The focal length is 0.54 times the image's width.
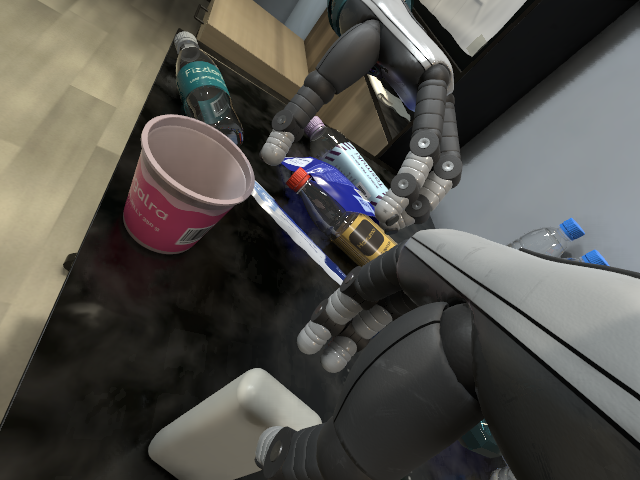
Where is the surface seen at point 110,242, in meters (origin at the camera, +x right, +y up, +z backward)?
(-0.182, -0.002, -0.307)

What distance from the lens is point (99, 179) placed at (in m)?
1.209

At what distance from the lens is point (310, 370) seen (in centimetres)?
36.4

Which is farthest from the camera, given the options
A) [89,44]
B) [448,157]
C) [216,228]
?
[89,44]

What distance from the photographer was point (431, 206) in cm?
20.8

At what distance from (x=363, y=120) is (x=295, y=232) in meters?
0.622

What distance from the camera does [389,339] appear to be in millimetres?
87

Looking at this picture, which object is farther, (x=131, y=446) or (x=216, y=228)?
(x=216, y=228)

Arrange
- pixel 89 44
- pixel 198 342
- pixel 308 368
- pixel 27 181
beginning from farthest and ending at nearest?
pixel 89 44
pixel 27 181
pixel 308 368
pixel 198 342

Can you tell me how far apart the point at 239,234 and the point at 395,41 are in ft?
0.871

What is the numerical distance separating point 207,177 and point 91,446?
234 mm

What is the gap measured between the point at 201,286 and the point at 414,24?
0.905ft

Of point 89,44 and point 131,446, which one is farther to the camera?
point 89,44

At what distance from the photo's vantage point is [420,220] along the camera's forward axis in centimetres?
21.2

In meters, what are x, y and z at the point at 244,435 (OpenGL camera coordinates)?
(-0.038, -0.097, -0.176)

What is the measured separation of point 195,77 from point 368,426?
0.468 metres

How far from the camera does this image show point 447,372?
76mm

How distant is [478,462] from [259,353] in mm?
332

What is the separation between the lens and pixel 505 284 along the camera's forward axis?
74mm

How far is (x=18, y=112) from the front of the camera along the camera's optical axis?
1160 mm

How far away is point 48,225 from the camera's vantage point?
1019 millimetres

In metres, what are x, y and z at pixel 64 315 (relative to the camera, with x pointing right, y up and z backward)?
(-0.184, -0.054, -0.254)

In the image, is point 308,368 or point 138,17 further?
point 138,17
